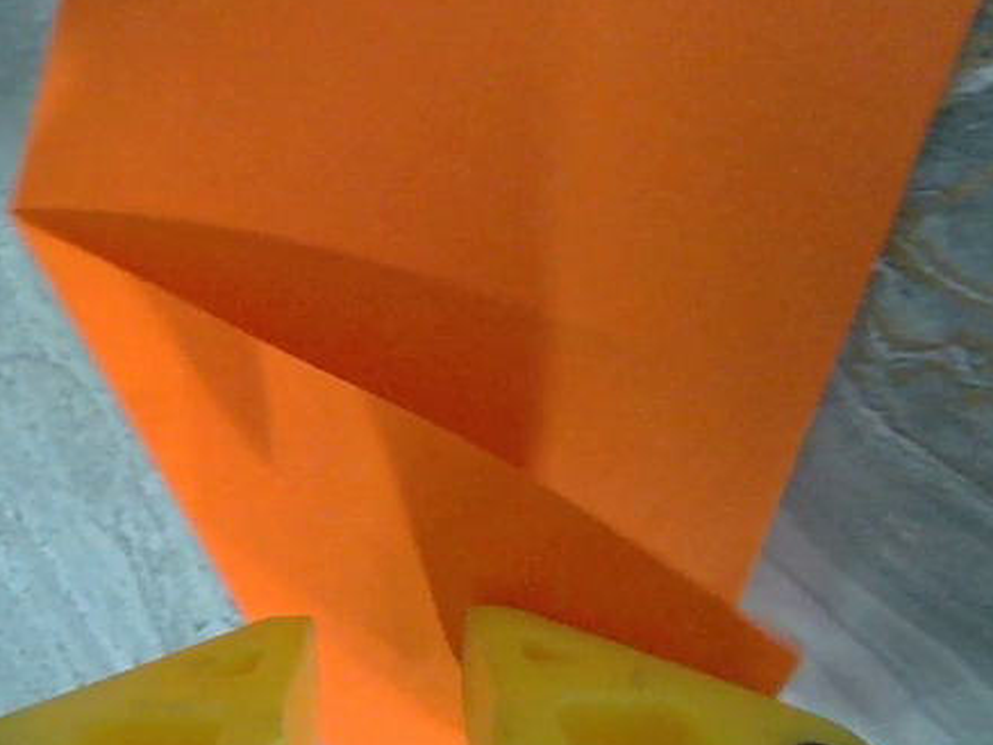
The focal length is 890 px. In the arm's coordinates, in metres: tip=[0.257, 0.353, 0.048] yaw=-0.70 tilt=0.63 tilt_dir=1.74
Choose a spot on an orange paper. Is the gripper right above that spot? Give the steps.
Orange paper: at (487, 107)
Going straight down, the gripper lands at: (466, 596)
Error right in the image ≈ 0.003 m
Error up in the image ≈ 0.060 m
Image right, in the arm's axes = (cos(yaw), sin(yaw)) = (cos(-0.70), sin(-0.70)) = (0.765, -0.644)
Image up, in the arm's axes = (-sin(yaw), cos(yaw)) = (0.644, 0.765)
Move = error right · image right + error up · image up = 0.003 · (0.765, -0.644) + 0.060 · (0.644, 0.765) = (0.041, 0.044) m
New position = tip + move = (0.257, 0.353) + (0.041, 0.044) = (0.298, 0.397) m
Distance to move = √(0.041² + 0.044²) = 0.060 m
Lined up (within 0.02 m)? 0.060 ≥ 0.02, so no
